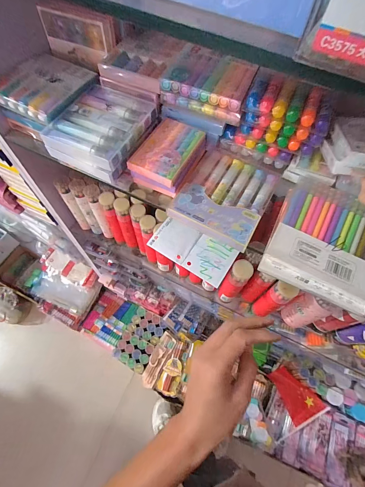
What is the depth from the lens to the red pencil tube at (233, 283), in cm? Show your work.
Edge pixels: (249, 261), (221, 300)
Physical span parallel to the image plane ≈ 10.3 cm
Span in the image = sqrt((249 - 221)^2 + (300 - 261)^2) = 48 px
Focal length ≈ 260 px
Depth = focal length * physical span / span in the image = 260 * 10.3 / 48 = 55.8 cm
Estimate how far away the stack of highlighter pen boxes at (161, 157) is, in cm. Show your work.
Edge pixels: (189, 125), (145, 187)
Physical span parallel to the image plane ≈ 11.9 cm
Span in the image = sqrt((189 - 145)^2 + (187 - 125)^2) = 76 px
Depth = focal length * physical span / span in the image = 260 * 11.9 / 76 = 40.7 cm
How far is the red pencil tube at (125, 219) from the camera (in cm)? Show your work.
Edge pixels: (120, 197), (129, 247)
Physical span parallel to the image plane ≈ 12.0 cm
Span in the image = sqrt((129 - 120)^2 + (247 - 197)^2) = 51 px
Depth = focal length * physical span / span in the image = 260 * 12.0 / 51 = 61.2 cm
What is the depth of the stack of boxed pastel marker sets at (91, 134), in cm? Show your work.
Edge pixels: (123, 91), (70, 166)
Physical span parallel to the image plane ≈ 14.4 cm
Span in the image = sqrt((123 - 70)^2 + (166 - 91)^2) = 92 px
Depth = focal length * physical span / span in the image = 260 * 14.4 / 92 = 40.7 cm
